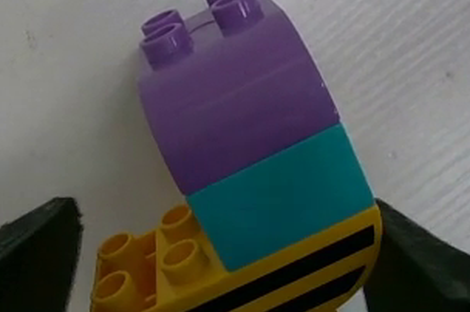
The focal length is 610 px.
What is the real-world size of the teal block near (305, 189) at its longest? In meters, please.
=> 0.031
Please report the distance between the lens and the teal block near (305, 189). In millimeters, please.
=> 110
